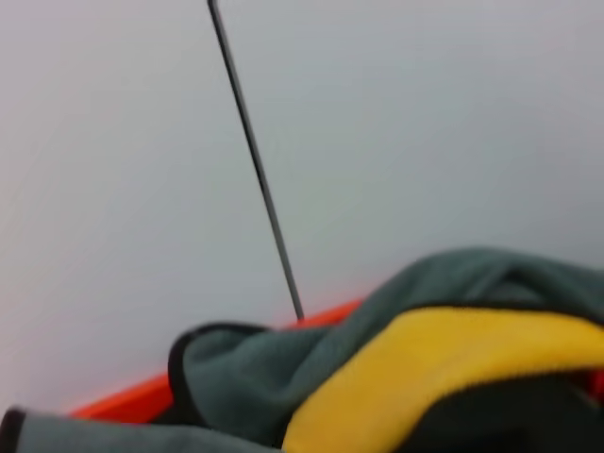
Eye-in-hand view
(1) Tell me the distance between the camera and point <437, 104>.
Solution: 31.8 cm
(2) What is the distance between the camera and point <382, 341>?
Solution: 28.6 cm
(3) Need depth of the towel located at <444, 358> from the camera.
Solution: 26.7 cm
(4) How much distance separates the camera from point <368, 244>?
Solution: 35.0 cm
(5) Checking: how far is point <557, 281> from my camera right now?
Solution: 32.0 cm
(6) If you measured straight from point <557, 281> to the towel located at <444, 358> with a ruler, what would you get?
Solution: 9.7 cm
(7) Which is farther out, point <517, 142> or point <459, 380>?
Solution: Point <517, 142>
